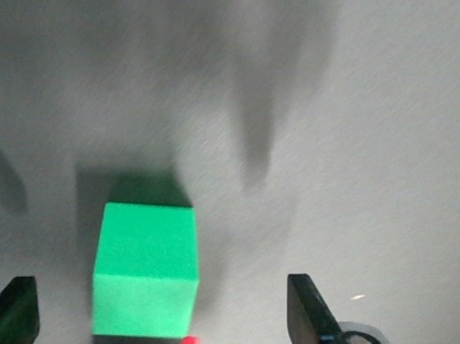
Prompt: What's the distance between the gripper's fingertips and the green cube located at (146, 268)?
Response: approx 3.3 centimeters

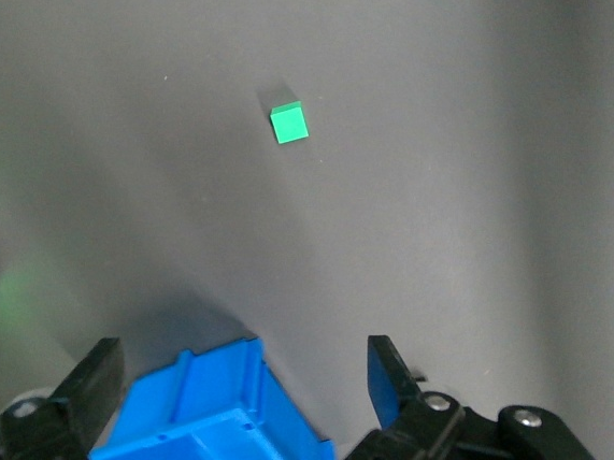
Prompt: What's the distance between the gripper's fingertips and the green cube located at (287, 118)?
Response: approx 34.9 centimeters

